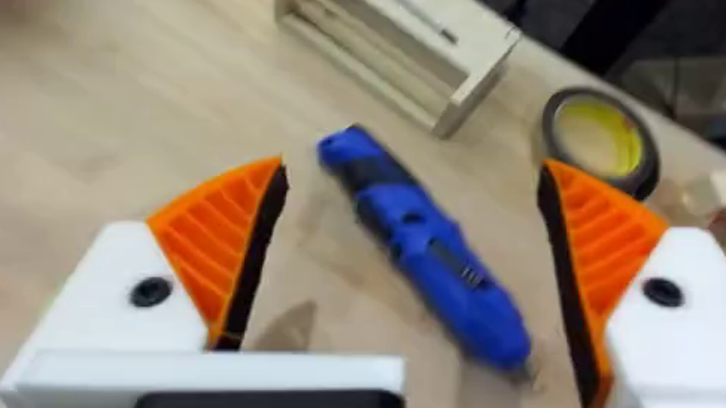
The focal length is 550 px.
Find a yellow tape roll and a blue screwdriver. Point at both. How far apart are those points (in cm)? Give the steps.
Yellow tape roll: at (597, 136), depth ~ 50.0 cm
Blue screwdriver: at (425, 247), depth ~ 36.5 cm
Difference across the image ~ 18.2 cm
Depth difference = 50.0 - 36.5 = 13.5 cm
Straight-line distance = sqrt(difference across the image**2 + depth difference**2) = sqrt(18.2**2 + 13.5**2) = 22.7 cm
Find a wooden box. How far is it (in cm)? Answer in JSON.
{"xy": [395, 26], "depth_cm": 44.5}
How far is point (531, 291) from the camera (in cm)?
41.0
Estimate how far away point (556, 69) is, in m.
0.535
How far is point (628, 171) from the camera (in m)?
0.457
